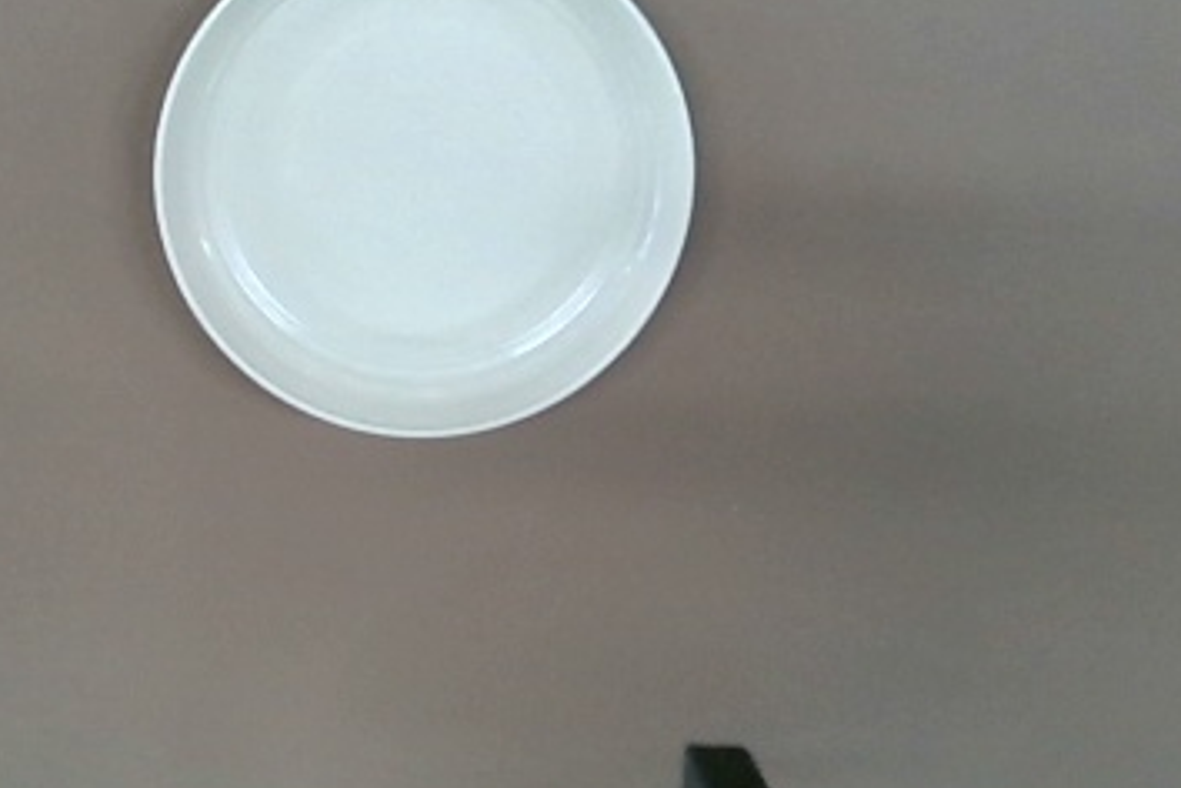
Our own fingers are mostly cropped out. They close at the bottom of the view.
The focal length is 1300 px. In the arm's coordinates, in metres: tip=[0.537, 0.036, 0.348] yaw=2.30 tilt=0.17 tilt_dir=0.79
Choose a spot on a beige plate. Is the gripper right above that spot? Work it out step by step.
Beige plate: at (428, 171)
Going straight down, the gripper lands at: (350, 205)
Gap right in the image ≈ 0.030 m
Gap up in the image ≈ 0.012 m
Image right, in the arm's axes = (cos(yaw), sin(yaw)) = (cos(2.30), sin(2.30)) = (-0.666, 0.746)
Image up, in the arm's axes = (-sin(yaw), cos(yaw)) = (-0.746, -0.666)
Move = gap right × image right + gap up × image up = 0.030 × (-0.666, 0.746) + 0.012 × (-0.746, -0.666) = (-0.029, 0.014) m
Goal = tip + move = (0.537, 0.036) + (-0.029, 0.014) = (0.508, 0.050) m
Distance to move = √((-0.029)² + 0.014²) = 0.032 m
Lined up (within 0.02 m)? 0.032 ≥ 0.02, so no
